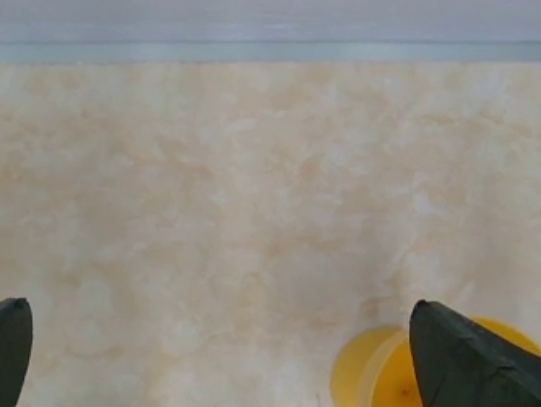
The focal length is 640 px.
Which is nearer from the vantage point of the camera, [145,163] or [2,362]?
[2,362]

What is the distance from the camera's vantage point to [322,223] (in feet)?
1.445

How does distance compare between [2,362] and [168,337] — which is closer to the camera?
[2,362]

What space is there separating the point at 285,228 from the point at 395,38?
163mm

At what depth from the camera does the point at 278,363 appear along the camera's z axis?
420 mm

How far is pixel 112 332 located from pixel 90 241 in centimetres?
6.4

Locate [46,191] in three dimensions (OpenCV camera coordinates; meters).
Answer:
(-0.157, -0.008, 0.438)

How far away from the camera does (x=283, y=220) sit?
0.440 m

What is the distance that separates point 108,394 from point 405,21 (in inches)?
13.01

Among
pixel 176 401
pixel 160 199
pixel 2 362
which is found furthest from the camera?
pixel 160 199

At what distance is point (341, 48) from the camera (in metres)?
0.469

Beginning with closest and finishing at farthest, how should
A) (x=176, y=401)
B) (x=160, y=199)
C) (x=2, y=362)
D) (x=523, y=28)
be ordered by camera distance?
1. (x=2, y=362)
2. (x=176, y=401)
3. (x=160, y=199)
4. (x=523, y=28)

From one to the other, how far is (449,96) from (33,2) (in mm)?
299

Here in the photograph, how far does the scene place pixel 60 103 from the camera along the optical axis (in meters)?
0.452

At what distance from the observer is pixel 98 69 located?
458 millimetres

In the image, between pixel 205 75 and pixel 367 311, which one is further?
pixel 205 75

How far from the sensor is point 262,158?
1.472 feet

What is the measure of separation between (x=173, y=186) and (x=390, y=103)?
165mm

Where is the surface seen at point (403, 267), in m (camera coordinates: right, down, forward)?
(0.090, 0.044, 0.436)

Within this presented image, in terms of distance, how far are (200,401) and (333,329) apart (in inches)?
3.93

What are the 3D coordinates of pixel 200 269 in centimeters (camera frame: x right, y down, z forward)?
(-4.8, 4.5, 43.1)

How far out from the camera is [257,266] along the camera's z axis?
433 millimetres

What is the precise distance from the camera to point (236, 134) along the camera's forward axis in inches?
17.78
